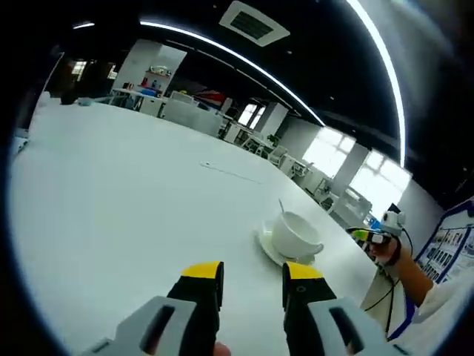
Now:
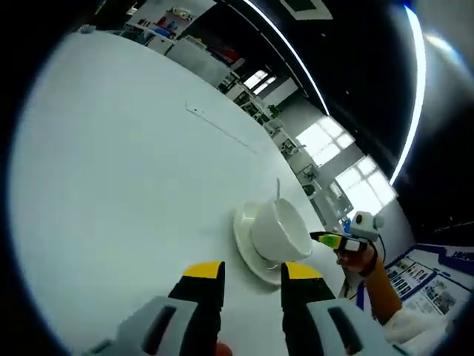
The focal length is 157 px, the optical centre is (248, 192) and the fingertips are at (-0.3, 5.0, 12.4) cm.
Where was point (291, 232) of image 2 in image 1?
[301, 232]
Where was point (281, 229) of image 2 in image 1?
[291, 232]
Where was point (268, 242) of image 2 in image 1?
[286, 244]
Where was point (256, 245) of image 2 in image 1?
[278, 249]
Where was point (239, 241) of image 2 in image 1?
[267, 251]
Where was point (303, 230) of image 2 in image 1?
[310, 229]
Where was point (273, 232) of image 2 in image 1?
[287, 236]
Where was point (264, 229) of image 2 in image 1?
[280, 235]
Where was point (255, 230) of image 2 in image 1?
[274, 238]
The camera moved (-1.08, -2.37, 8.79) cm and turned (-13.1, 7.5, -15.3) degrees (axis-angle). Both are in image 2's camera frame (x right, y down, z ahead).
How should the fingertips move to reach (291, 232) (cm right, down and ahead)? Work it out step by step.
In image 1: (301, 232)
Lens distortion: too large to triangulate
Depth by eye ≈ 24.3 cm
Right of the camera ≈ 7.0 cm
Down from the camera ≈ 6.5 cm
Offset = (right, down, depth) - fingertips = (7.0, 6.5, 24.3) - (-0.3, 5.0, 12.4) = (7.3, 1.5, 11.9) cm
Is that point where the fingertips would close? no
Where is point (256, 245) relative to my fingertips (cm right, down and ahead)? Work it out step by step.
In image 1: (278, 249)
Lens distortion: too large to triangulate
Depth by eye ≈ 21.4 cm
Right of the camera ≈ 1.2 cm
Down from the camera ≈ 7.5 cm
Offset = (right, down, depth) - fingertips = (1.2, 7.5, 21.4) - (-0.3, 5.0, 12.4) = (1.5, 2.5, 9.0) cm
Is that point where the fingertips would close? no
